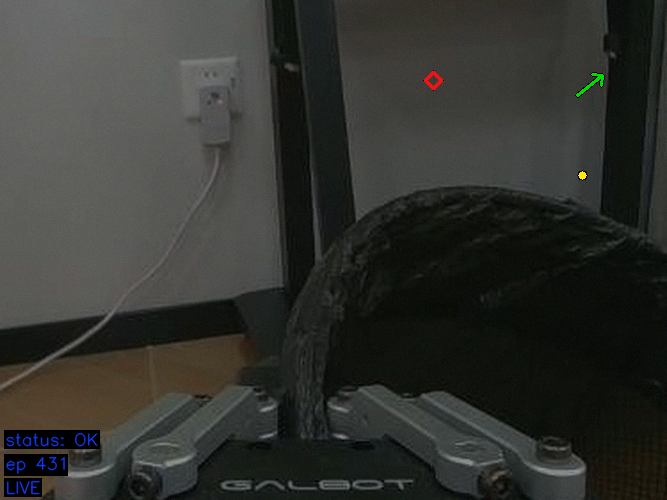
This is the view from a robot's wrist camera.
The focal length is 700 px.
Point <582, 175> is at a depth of 1204 mm.
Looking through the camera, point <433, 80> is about 1082 mm away.
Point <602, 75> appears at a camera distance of 1160 mm.
